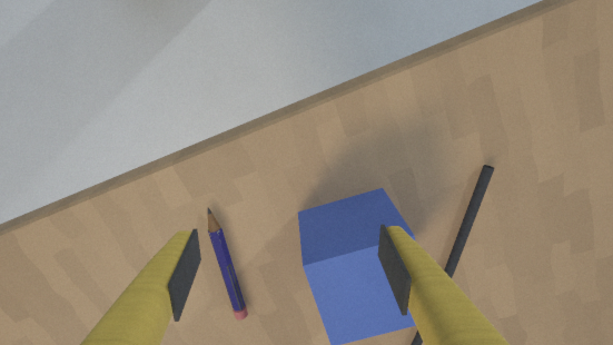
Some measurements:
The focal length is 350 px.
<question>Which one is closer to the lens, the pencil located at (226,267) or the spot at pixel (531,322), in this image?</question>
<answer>Of the two, the pencil located at (226,267) and the spot at pixel (531,322), the one nearest the camera is the pencil located at (226,267).</answer>
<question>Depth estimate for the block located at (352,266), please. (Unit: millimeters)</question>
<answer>Relative to the camera, the block located at (352,266) sits at a depth of 174 millimeters.</answer>
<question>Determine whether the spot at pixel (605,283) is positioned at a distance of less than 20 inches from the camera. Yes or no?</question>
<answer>yes</answer>
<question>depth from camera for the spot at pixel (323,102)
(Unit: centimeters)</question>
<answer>The spot at pixel (323,102) sits 20 centimeters from the camera.</answer>
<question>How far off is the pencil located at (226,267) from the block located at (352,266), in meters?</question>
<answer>The Euclidean distance from the block located at (352,266) to the pencil located at (226,267) measures 0.09 meters.</answer>
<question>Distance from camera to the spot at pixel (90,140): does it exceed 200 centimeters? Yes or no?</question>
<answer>no</answer>
